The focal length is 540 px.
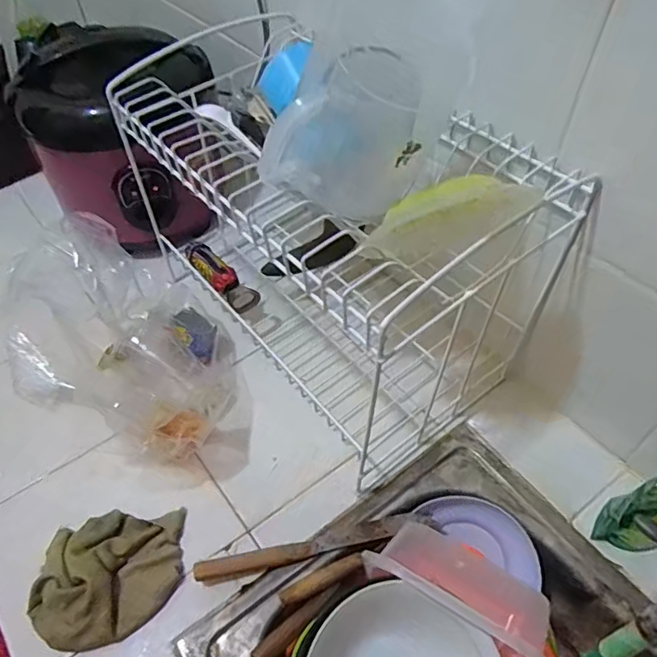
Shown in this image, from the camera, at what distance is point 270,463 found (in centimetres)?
63.0

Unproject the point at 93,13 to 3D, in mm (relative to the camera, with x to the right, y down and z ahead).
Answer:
(-556, -741, 1312)

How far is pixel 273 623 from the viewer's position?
523mm

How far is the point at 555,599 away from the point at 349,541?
0.779ft

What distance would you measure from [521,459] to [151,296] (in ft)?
1.584

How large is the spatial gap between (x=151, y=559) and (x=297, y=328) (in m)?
0.330

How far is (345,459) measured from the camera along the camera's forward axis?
626 mm

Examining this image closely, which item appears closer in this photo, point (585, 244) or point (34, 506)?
point (585, 244)

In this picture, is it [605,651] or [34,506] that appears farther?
[34,506]

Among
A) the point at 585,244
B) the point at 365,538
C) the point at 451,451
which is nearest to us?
the point at 585,244

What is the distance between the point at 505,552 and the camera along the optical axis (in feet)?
1.896

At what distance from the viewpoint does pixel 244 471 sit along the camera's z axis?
0.624 m

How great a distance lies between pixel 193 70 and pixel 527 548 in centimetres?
72.4

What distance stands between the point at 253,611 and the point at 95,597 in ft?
0.506

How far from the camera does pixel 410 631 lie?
49.2 centimetres

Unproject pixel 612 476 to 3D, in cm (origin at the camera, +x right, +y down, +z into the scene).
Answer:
(31.7, 16.6, 60.4)

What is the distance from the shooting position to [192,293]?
2.336ft

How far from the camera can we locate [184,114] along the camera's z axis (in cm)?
56.1

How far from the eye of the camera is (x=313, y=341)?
69.8 cm

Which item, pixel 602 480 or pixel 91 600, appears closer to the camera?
pixel 91 600

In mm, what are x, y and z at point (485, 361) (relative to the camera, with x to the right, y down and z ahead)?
(192, 41, 665)

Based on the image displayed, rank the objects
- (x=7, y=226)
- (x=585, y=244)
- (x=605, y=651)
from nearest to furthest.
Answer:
(x=605, y=651), (x=585, y=244), (x=7, y=226)

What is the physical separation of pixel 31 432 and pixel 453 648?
502mm
